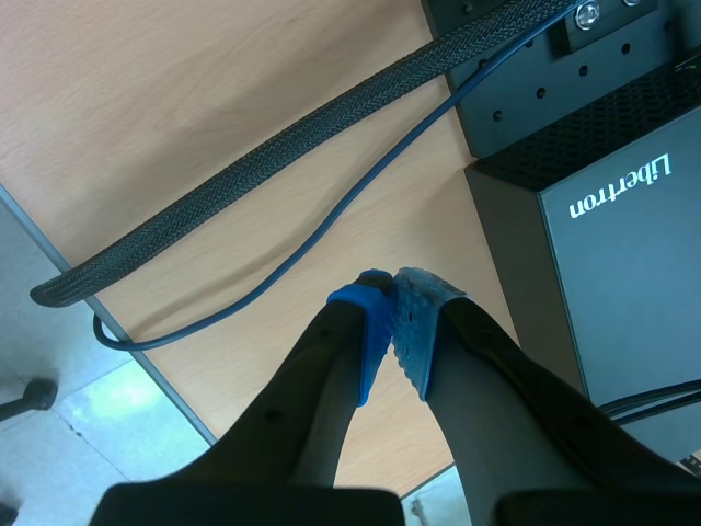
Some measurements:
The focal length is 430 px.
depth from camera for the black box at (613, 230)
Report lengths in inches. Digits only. 8.7
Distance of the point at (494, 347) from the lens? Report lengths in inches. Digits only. 3.4
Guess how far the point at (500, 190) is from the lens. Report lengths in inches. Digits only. 9.4
